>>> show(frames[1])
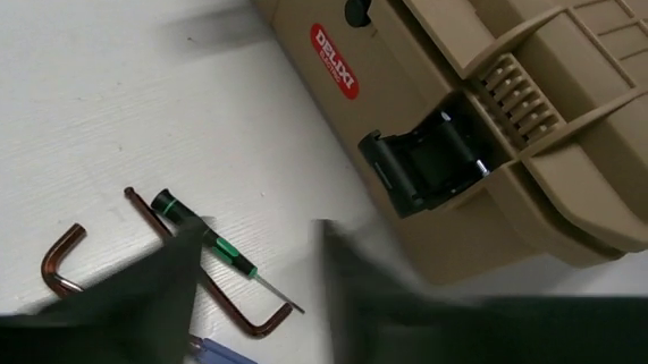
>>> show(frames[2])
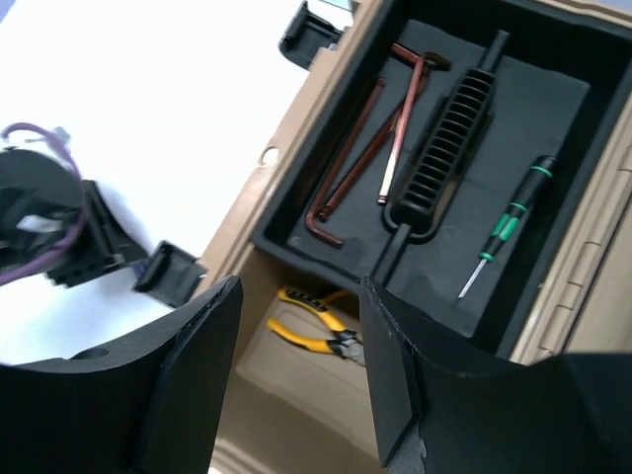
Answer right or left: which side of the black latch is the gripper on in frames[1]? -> left
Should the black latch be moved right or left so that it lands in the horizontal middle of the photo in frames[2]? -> right
